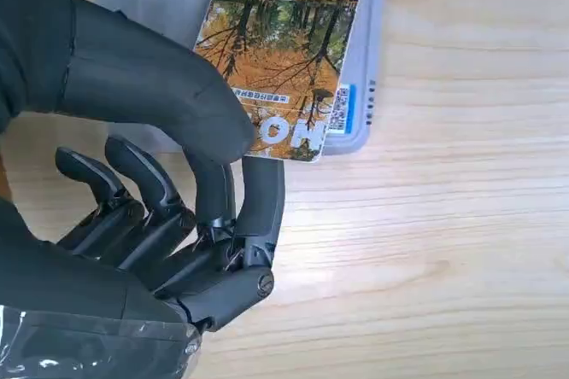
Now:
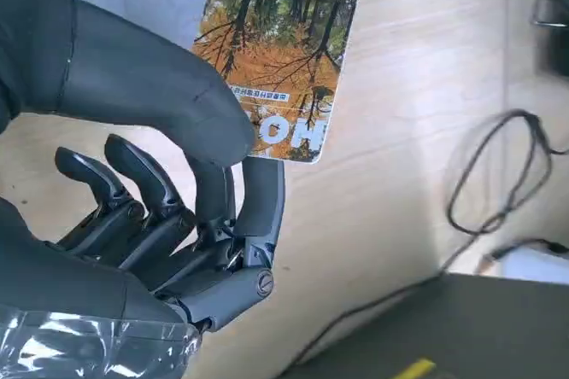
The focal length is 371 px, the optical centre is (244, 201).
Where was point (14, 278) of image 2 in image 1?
on the gripper
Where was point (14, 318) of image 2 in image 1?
moved
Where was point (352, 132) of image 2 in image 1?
[482, 275]
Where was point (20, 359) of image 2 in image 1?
moved
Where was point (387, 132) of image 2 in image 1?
[541, 287]
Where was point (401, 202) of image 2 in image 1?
out of view
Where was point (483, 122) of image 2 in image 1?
out of view
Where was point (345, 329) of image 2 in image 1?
out of view
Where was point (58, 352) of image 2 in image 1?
moved
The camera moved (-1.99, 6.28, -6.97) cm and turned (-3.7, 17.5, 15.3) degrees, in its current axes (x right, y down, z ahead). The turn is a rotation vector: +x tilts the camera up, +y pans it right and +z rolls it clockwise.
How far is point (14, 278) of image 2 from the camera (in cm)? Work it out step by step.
Same point in image 1: it moves with the camera, so can't triangulate
Depth by eye ~ 7.6 cm
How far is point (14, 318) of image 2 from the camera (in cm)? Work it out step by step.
Same point in image 1: it moved, so can't triangulate
Depth by eye ~ 7.5 cm
